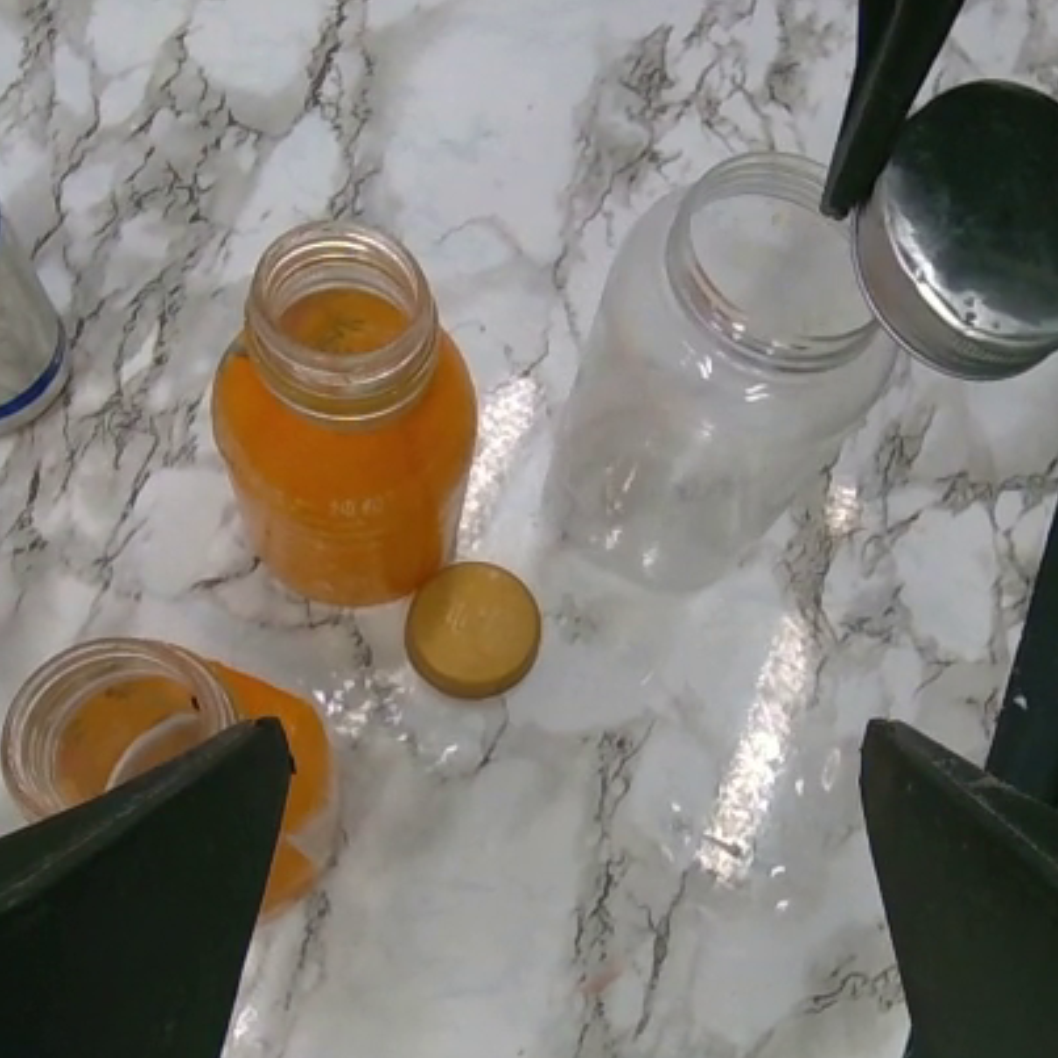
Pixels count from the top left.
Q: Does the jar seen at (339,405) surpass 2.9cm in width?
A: Yep
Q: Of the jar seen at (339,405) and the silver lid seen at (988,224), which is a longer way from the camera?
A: The jar
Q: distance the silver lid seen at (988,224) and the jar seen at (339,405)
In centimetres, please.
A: 13.2cm
